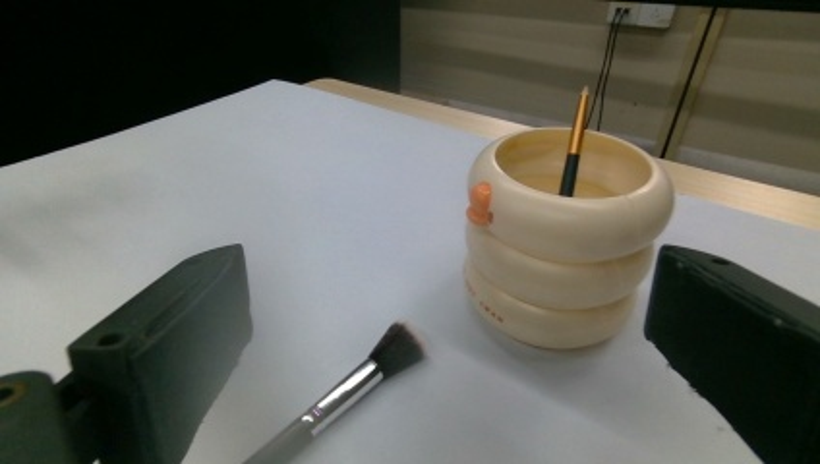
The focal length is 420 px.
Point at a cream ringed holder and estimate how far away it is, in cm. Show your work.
Pixel: (563, 236)
Endpoints: (467, 233), (652, 243)
Size in pixels = √((652 - 467)² + (243 - 233)²) = 185 px
True size ≈ 9.1 cm
Distance from the camera = focal length × true size / size in pixels = 420 × 9.1 / 185 = 20.7 cm
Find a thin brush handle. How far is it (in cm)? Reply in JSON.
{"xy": [573, 144], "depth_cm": 23.9}
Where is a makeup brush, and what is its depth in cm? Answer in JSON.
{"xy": [341, 399], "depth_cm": 21.2}
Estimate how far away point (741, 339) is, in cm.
6.9
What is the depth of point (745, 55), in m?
1.138
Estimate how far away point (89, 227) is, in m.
0.359
